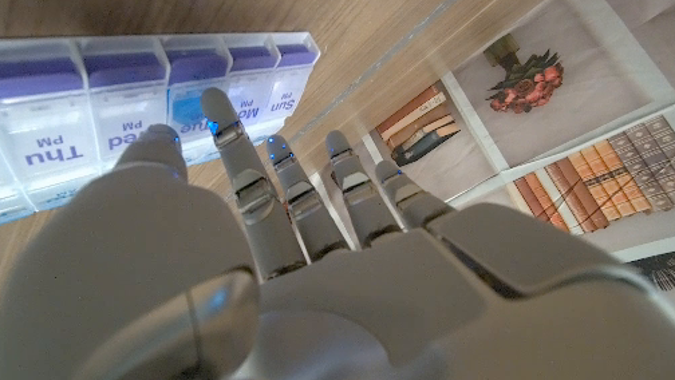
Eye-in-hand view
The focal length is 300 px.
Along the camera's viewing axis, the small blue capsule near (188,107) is 0.146 metres out.
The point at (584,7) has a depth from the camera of 0.442 metres.
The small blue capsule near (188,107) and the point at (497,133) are 0.496 metres apart.
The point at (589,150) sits 0.469 metres from the camera.
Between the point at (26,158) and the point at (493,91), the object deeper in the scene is the point at (493,91).
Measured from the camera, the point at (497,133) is 0.514 metres away.
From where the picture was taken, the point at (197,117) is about 0.157 metres away.
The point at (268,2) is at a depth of 0.146 metres.
